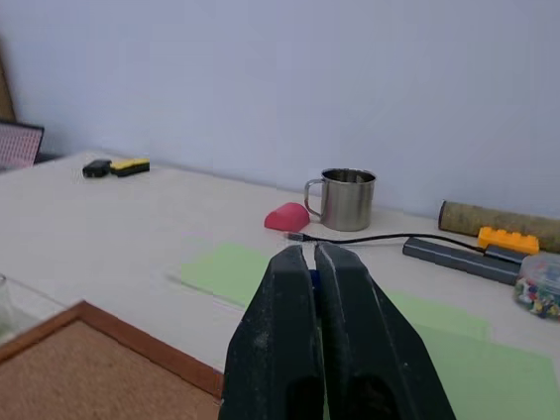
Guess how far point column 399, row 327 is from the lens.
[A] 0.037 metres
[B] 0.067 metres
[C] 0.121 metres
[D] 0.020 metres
[B]
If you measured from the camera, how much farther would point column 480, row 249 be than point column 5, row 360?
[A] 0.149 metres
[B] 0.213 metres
[B]
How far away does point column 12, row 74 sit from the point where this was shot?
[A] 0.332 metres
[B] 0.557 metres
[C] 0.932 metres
[C]
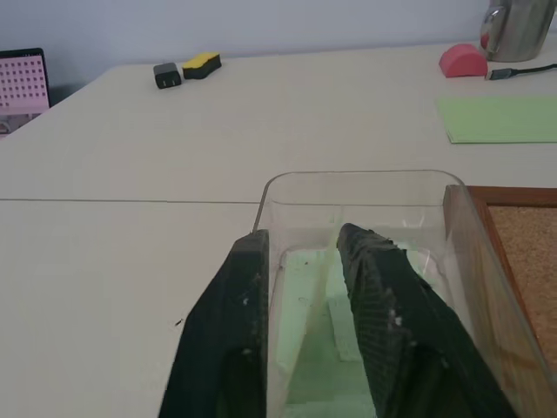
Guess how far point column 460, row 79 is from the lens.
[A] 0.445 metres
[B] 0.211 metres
[A]
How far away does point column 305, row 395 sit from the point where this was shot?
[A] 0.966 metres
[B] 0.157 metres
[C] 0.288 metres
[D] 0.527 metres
[B]
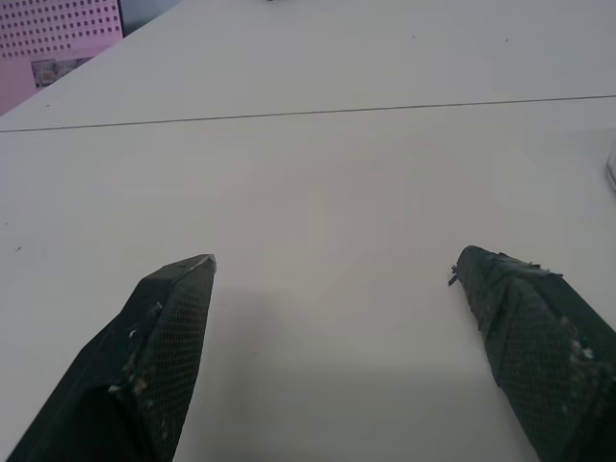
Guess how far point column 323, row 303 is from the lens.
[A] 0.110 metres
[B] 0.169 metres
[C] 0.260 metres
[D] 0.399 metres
[A]
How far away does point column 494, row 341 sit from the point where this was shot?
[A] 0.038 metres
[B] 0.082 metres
[B]
